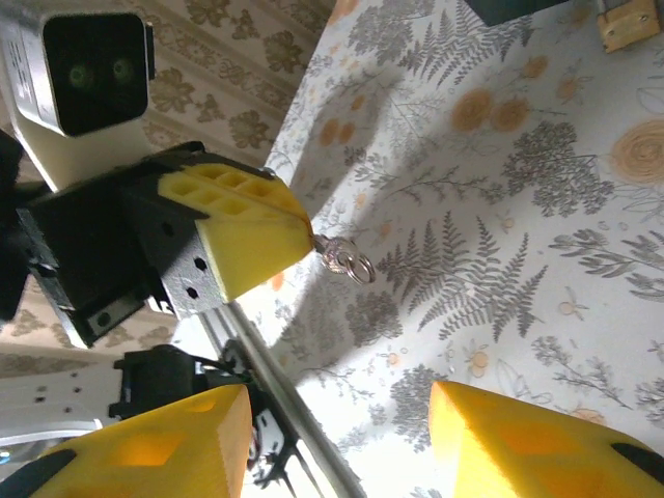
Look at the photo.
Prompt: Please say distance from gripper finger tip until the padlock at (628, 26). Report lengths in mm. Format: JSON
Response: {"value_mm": 295}

